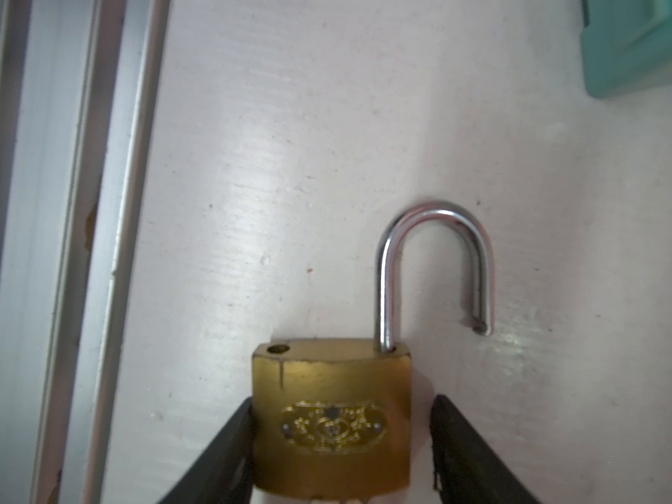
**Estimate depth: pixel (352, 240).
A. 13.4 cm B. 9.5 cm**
B.

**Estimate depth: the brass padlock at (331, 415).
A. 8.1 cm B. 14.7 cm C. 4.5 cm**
A.

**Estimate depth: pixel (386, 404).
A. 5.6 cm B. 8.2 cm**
B.

